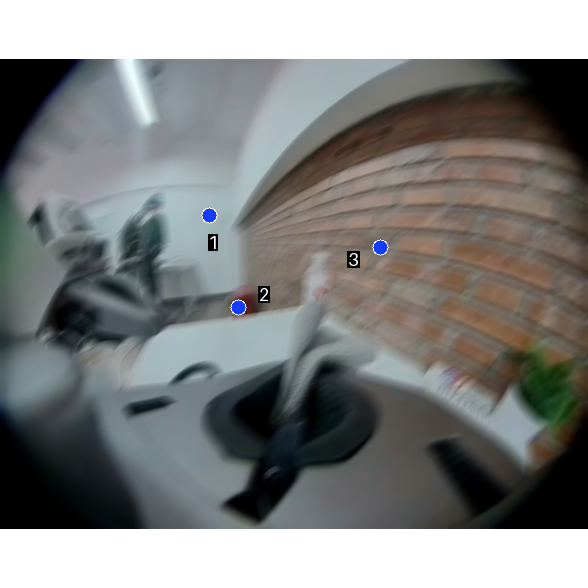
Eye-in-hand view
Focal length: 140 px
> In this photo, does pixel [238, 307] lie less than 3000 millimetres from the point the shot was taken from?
Yes.
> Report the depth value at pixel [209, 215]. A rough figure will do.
2051 millimetres.
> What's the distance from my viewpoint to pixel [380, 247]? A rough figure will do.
328 millimetres.
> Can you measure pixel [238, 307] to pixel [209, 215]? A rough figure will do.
1945 millimetres.
